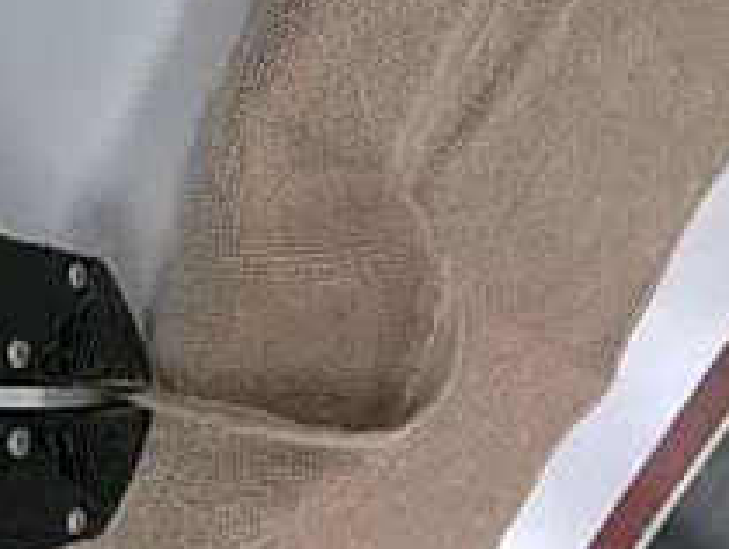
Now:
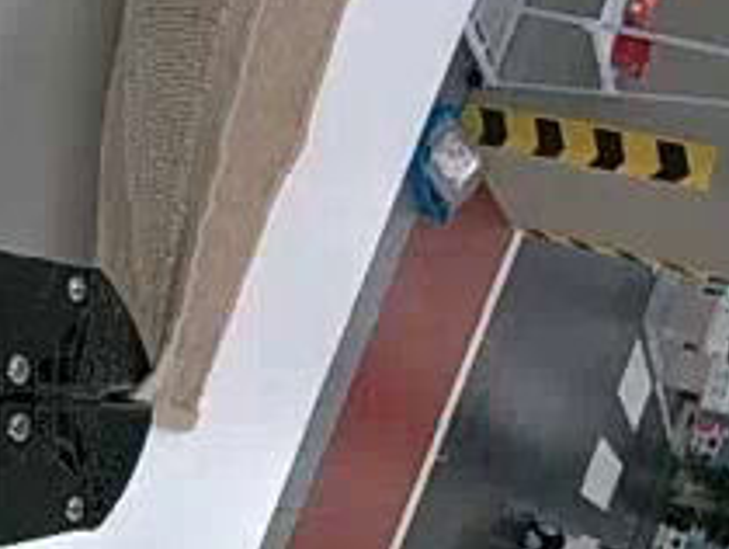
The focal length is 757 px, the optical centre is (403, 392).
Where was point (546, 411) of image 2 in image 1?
out of view
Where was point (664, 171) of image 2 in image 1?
out of view
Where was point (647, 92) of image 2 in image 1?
out of view
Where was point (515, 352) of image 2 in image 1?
out of view
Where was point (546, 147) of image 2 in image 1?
out of view
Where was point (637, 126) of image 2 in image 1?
out of view
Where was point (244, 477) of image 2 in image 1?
out of view
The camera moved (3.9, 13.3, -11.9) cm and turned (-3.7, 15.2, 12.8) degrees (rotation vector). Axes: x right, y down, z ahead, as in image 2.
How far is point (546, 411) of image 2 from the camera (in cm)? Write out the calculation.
In image 1: out of view, so can't triangulate
Depth: about 466.9 cm
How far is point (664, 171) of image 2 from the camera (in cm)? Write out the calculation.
In image 1: out of view, so can't triangulate
Depth: about 215.0 cm
